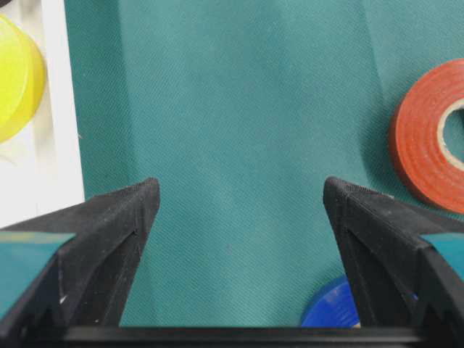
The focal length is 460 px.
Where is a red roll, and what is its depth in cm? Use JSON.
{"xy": [428, 168], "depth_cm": 21.5}
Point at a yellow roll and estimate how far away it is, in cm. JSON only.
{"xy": [22, 61], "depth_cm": 23.7}
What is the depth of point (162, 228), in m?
0.243
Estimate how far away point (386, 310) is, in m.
0.122
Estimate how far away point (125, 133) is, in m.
0.250
